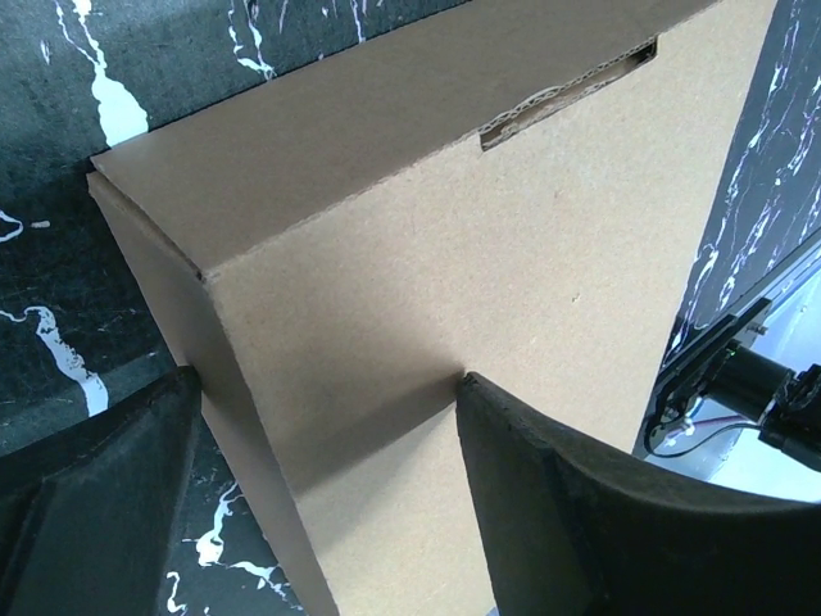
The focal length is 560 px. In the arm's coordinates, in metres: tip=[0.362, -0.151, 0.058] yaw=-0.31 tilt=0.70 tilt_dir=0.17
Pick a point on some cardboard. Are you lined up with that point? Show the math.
Cardboard: at (418, 217)
Spot straight below the gripper: (326, 379)
Offset right in the picture ≈ 0.006 m
Offset up in the picture ≈ 0.053 m
Picture right, in the arm's axes = (cos(yaw), sin(yaw)) = (cos(-0.31), sin(-0.31)) = (0.952, -0.305)
Picture up, in the arm's axes = (-sin(yaw), cos(yaw)) = (0.305, 0.952)
Move = offset right · picture right + offset up · picture up = 0.006 · (0.952, -0.305) + 0.053 · (0.305, 0.952) = (0.022, 0.049) m
Target = tip + move = (0.362, -0.151) + (0.022, 0.049) = (0.384, -0.102) m
Distance to move = √(0.022² + 0.049²) = 0.054 m
Lined up (within 0.02 m)? 0.054 ≥ 0.02, so no
